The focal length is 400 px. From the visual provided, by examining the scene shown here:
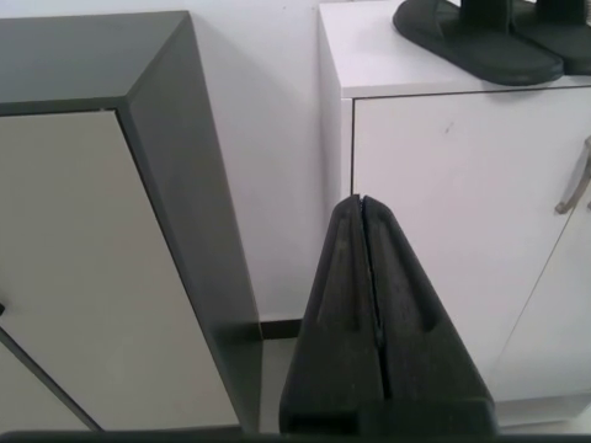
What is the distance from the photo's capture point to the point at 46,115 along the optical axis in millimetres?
337

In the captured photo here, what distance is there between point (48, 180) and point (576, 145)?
1.567 feet

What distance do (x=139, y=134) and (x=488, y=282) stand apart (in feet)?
1.38

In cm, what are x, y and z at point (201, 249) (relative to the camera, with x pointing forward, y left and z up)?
(52.2, 11.8, -3.5)

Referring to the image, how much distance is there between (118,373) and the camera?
591 millimetres

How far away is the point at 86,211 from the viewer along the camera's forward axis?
40.0 cm

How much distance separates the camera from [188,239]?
47.2 centimetres

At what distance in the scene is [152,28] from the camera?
47.9 cm

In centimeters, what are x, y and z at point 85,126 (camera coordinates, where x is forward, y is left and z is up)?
(34.4, 17.1, 7.8)

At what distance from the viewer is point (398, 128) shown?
33.3cm

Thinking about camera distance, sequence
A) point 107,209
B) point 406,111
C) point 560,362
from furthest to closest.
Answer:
point 560,362 > point 107,209 > point 406,111

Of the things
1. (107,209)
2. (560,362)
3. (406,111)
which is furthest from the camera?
(560,362)

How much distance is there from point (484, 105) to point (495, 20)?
7.7 cm

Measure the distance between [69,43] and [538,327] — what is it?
0.70m

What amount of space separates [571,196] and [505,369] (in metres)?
0.40

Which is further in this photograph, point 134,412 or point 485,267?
point 134,412

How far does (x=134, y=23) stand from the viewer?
1.628ft

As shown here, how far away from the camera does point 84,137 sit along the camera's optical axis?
1.150 ft

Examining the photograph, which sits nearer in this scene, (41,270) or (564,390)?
(41,270)

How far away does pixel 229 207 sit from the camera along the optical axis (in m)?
0.71

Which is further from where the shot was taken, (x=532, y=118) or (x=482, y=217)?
(x=482, y=217)

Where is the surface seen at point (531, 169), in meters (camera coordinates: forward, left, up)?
(0.361, -0.223, 0.050)

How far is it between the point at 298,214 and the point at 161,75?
384 mm
